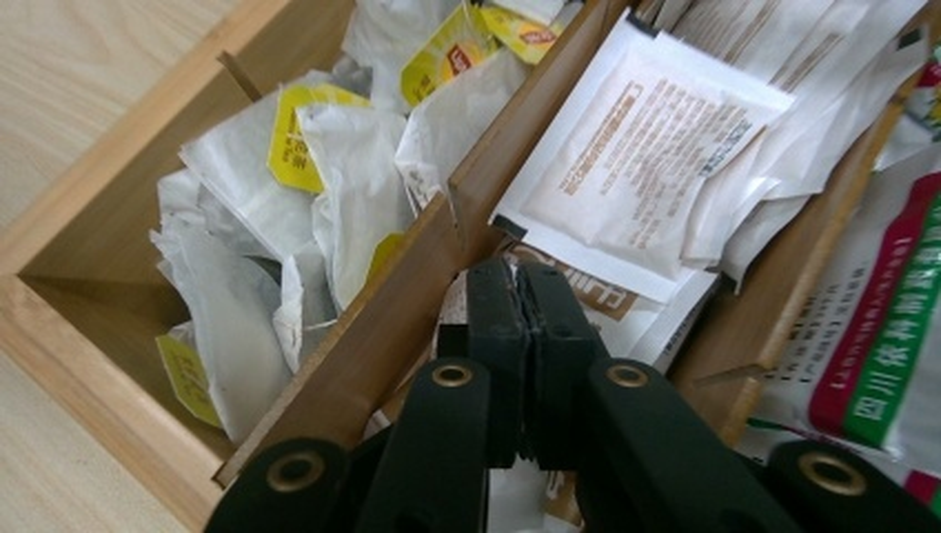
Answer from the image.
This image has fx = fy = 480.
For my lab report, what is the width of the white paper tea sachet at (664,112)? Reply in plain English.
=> About 1.6 inches.
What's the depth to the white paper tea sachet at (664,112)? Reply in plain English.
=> Looks like 4.9 inches.
